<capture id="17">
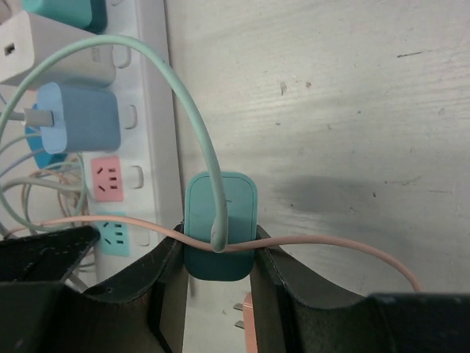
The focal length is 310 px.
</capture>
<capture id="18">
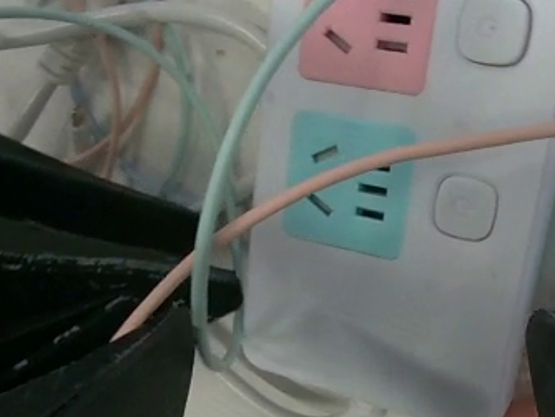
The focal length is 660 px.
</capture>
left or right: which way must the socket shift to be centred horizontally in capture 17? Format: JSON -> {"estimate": "right"}
